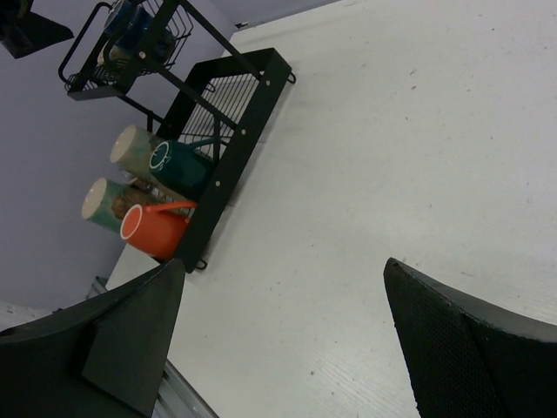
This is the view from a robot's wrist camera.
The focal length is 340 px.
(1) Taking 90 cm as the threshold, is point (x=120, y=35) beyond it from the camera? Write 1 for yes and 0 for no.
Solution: 0
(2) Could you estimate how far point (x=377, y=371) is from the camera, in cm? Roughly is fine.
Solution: 33 cm
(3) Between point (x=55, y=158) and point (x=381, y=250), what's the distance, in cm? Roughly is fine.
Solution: 69 cm
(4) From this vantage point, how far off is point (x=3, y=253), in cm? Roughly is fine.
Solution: 68 cm
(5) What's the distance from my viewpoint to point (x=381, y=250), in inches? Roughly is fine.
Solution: 15 in
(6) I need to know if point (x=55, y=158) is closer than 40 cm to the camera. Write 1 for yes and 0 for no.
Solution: 0
